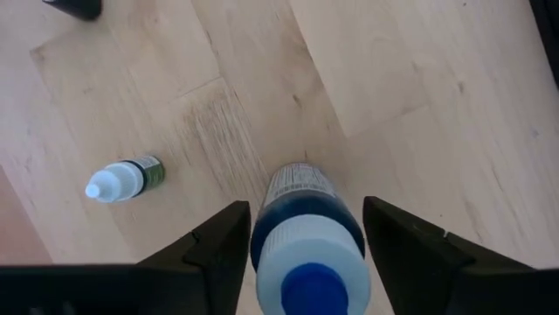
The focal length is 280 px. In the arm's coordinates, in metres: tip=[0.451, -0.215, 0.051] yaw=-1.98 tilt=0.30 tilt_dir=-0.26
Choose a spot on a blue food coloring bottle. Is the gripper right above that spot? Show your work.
Blue food coloring bottle: at (305, 229)
Spot straight below the gripper: (306, 206)
Offset right in the picture ≈ -0.002 m
Offset up in the picture ≈ 0.002 m
Picture right, in the arm's axes = (cos(yaw), sin(yaw)) = (cos(-1.98), sin(-1.98)) = (-0.398, -0.917)
Picture up, in the arm's axes = (-sin(yaw), cos(yaw)) = (0.917, -0.398)
Move = offset right × picture right + offset up × picture up = -0.002 × (-0.398, -0.917) + 0.002 × (0.917, -0.398) = (0.003, 0.001) m
New position = tip + move = (0.451, -0.215) + (0.003, 0.001) = (0.454, -0.214) m
Length of the move = √(0.003² + 0.001²) = 0.003 m
Lined up (within 0.02 m)? 0.003 < 0.02, so yes
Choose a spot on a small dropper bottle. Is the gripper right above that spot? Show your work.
Small dropper bottle: at (125, 178)
Spot straight below the gripper: (306, 206)
Offset right in the picture ≈ -0.082 m
Offset up in the picture ≈ 0.007 m
Picture right, in the arm's axes = (cos(yaw), sin(yaw)) = (cos(-1.98), sin(-1.98)) = (-0.398, -0.917)
Picture up, in the arm's axes = (-sin(yaw), cos(yaw)) = (0.917, -0.398)
Move = offset right × picture right + offset up × picture up = -0.082 × (-0.398, -0.917) + 0.007 × (0.917, -0.398) = (0.039, 0.072) m
New position = tip + move = (0.451, -0.215) + (0.039, 0.072) = (0.490, -0.143) m
Length of the move = √(0.039² + 0.072²) = 0.082 m
Lined up (within 0.02 m)? 0.082 ≥ 0.02, so no
